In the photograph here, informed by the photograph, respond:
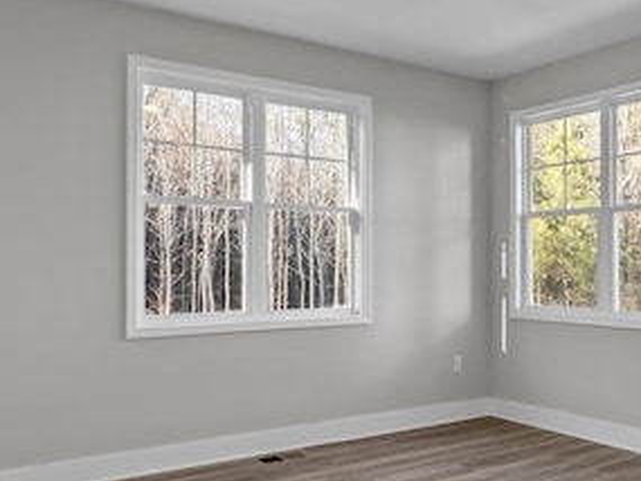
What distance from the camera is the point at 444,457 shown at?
4.37 m

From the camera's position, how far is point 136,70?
424 centimetres

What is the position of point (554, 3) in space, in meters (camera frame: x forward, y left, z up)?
(3.97, -1.36, 1.37)

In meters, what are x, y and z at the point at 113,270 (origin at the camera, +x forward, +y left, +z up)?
(4.16, 1.15, -0.17)

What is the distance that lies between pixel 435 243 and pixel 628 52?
1.93 metres

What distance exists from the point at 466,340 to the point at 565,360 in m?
0.84

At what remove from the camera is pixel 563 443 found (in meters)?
4.59

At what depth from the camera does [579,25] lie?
4.31 metres

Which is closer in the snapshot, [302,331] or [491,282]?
[302,331]

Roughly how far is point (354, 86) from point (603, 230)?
6.62ft

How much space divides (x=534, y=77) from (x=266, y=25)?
2114 millimetres

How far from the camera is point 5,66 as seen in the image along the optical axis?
3910mm

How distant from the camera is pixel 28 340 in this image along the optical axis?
393 centimetres

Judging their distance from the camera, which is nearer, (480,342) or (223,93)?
(223,93)

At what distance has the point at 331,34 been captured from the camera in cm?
468

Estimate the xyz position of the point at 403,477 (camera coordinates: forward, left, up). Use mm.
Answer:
(3982, -486, -1348)

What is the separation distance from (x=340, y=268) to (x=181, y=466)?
5.50 ft

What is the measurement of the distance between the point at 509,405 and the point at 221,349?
2375 millimetres

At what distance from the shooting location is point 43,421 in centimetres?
395

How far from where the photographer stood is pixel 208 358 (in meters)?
4.42
